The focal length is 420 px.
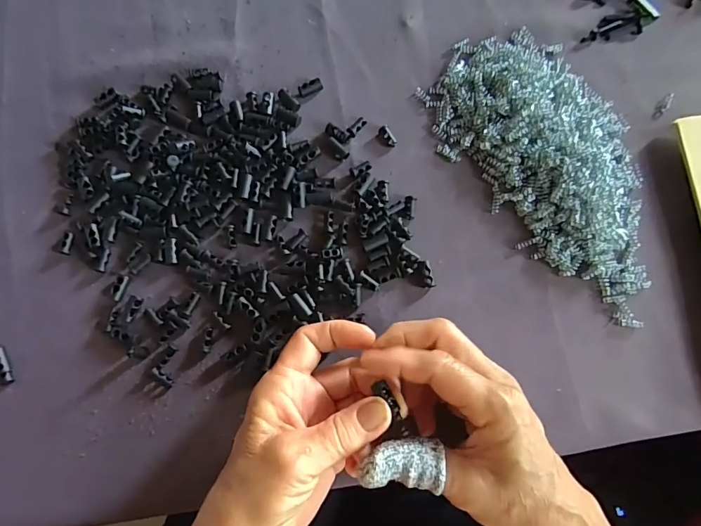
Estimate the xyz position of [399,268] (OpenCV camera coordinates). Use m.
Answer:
(0.033, 0.004, 0.282)

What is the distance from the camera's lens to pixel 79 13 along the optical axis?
34.7 centimetres

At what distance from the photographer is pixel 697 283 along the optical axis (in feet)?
0.923

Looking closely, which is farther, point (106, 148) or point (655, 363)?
point (106, 148)

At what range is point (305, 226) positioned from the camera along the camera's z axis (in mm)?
295

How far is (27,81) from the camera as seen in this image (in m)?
0.328

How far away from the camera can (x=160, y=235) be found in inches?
11.48

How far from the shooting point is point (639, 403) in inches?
10.42

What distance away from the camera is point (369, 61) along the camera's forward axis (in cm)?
32.7

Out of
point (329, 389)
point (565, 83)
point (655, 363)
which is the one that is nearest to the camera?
point (329, 389)

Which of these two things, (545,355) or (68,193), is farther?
(68,193)

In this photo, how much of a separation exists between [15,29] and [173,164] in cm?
19.3

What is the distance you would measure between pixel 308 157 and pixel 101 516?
0.265 m

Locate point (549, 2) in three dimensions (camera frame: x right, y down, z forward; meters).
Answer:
(0.162, -0.211, 0.340)

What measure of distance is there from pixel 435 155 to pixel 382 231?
2.82 inches

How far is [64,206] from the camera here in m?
0.303

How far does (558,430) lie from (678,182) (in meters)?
0.192

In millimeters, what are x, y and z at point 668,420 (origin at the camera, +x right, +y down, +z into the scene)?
(198, 98, 261)

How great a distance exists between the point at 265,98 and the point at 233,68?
0.039 meters

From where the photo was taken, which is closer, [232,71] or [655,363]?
[655,363]

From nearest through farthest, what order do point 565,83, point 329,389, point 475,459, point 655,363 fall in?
point 475,459 < point 329,389 < point 655,363 < point 565,83

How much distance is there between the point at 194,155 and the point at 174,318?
0.387 feet

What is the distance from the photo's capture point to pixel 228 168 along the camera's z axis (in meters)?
0.302
